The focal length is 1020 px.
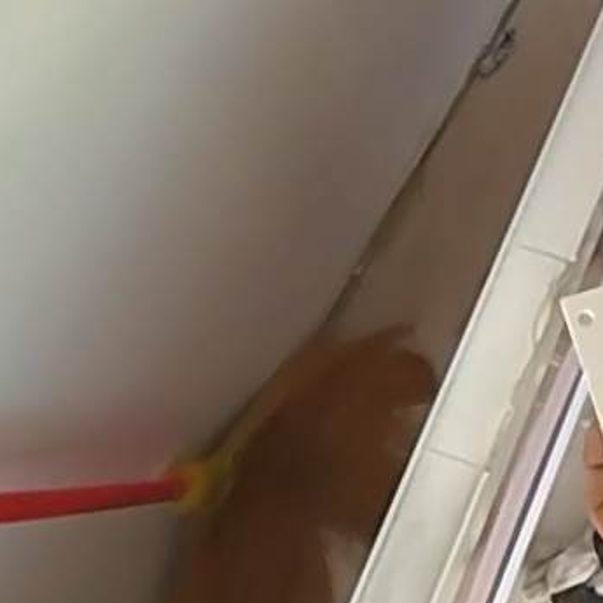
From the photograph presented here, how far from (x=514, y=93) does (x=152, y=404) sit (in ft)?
2.24

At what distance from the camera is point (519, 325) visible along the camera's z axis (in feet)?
1.54

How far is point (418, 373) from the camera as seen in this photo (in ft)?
4.20

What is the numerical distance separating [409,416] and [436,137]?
1.219 ft

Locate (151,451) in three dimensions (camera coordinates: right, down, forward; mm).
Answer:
(-136, 139, 989)

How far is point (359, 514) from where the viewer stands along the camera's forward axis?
1.27m

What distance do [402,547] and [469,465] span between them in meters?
0.05

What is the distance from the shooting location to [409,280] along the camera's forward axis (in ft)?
4.34

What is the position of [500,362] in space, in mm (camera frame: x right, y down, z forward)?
(93, 29, 467)

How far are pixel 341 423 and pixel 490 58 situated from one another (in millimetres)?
536

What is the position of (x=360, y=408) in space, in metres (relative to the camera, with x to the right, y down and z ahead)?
(0.074, 0.130, 1.250)

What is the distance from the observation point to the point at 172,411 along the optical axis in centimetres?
100.7

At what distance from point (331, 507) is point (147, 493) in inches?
13.46

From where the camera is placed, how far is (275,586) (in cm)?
123.2

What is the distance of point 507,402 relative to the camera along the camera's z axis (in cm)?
45.9

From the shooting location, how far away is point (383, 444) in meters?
1.28

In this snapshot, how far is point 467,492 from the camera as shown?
45.2 cm
